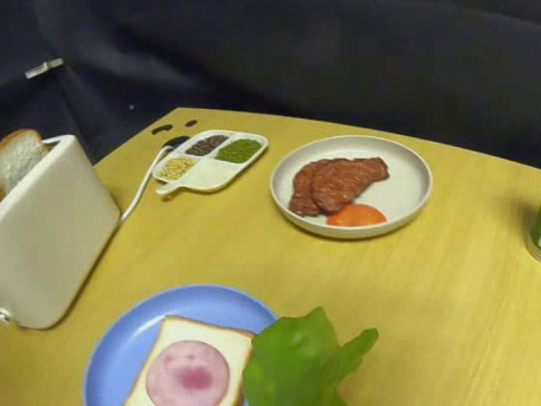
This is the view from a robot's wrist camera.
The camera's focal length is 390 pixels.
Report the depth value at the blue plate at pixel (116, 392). 29.3 cm
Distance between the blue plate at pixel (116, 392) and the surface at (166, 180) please 36.0 cm
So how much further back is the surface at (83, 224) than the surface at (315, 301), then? 7.6 cm
